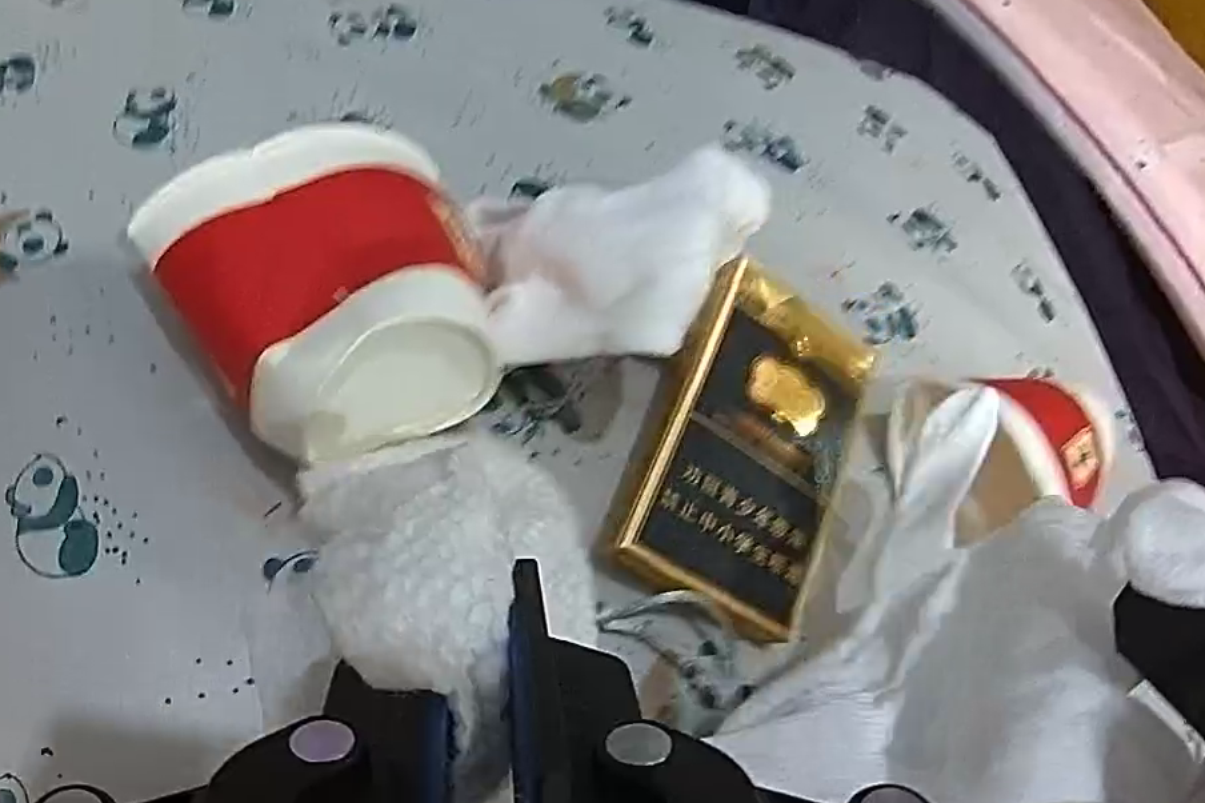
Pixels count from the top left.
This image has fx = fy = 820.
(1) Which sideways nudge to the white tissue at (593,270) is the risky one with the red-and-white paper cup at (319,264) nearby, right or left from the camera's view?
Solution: Left
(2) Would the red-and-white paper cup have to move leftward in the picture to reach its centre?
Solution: No
